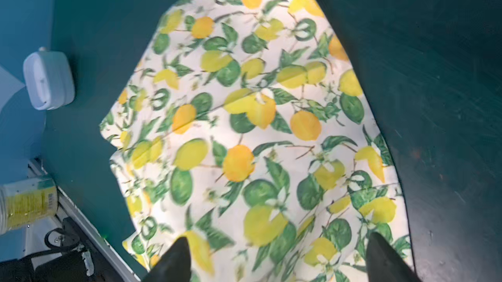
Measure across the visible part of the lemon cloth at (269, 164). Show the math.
True size ≈ 18.8 cm
Edge pixels: (134, 224), (374, 118)
Size in the image = √((374 - 134)² + (224 - 118)²) = 262 px
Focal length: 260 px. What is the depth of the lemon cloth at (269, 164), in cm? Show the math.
Distance from the camera = focal length × true size / size in the image = 260 × 18.8 / 262 = 18.7 cm
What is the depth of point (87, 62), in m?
0.440
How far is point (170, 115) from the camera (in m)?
0.199
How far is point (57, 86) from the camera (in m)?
0.442
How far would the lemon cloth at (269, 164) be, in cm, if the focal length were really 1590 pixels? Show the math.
Distance from the camera = focal length × true size / size in the image = 1590 × 18.8 / 262 = 114.1 cm
